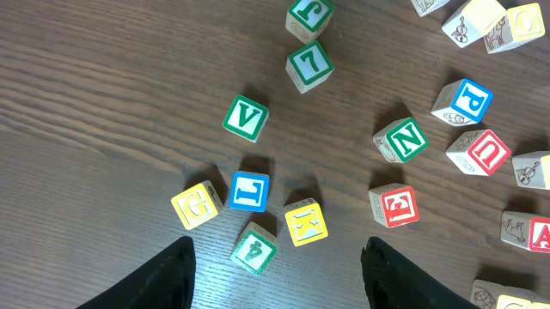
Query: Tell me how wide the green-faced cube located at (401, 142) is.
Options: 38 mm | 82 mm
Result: 38 mm
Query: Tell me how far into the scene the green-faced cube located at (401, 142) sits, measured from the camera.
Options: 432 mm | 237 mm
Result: 237 mm
